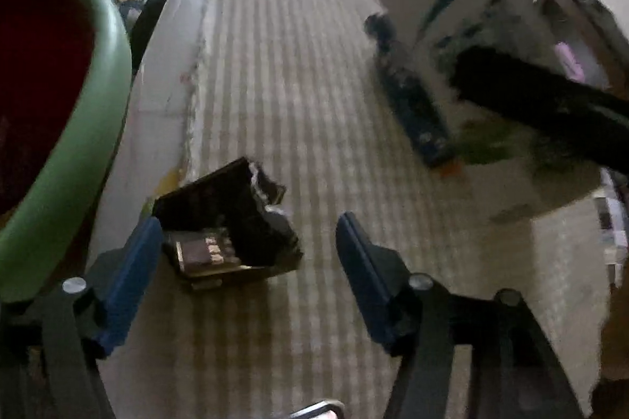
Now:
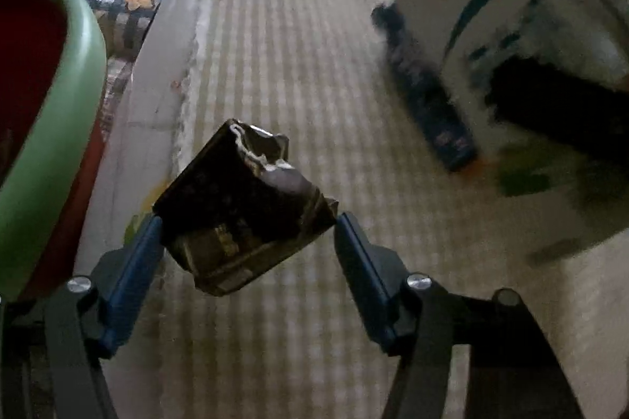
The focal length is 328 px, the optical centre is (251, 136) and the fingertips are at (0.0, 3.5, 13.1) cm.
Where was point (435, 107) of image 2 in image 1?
[419, 110]
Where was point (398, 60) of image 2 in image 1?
[387, 65]
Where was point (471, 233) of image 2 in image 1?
[449, 223]
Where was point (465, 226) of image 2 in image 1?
[443, 216]
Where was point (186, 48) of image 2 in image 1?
[193, 44]
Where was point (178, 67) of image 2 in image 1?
[186, 61]
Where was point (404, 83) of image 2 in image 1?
[391, 85]
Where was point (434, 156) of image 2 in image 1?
[416, 153]
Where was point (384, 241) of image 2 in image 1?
[372, 226]
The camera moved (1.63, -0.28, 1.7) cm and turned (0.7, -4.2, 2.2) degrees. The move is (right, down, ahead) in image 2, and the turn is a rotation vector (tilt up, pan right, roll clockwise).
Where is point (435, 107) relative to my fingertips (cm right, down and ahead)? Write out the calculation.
Same point in image 1: (419, 110)
Lens distortion: too large to triangulate
Depth: about 18.4 cm
Right of the camera: about 11.7 cm
Down from the camera: about -1.8 cm
Offset = (right, down, depth) - fingertips = (11.7, -1.8, 18.4) - (0.0, 3.5, 13.1) = (11.7, -5.3, 5.3) cm
Between the fingers? no
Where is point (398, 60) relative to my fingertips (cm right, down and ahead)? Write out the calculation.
Same point in image 1: (387, 65)
Lens distortion: too large to triangulate
Depth: about 20.1 cm
Right of the camera: about 10.0 cm
Down from the camera: about -5.1 cm
Offset = (right, down, depth) - fingertips = (10.0, -5.1, 20.1) - (0.0, 3.5, 13.1) = (10.0, -8.6, 7.0) cm
Between the fingers? no
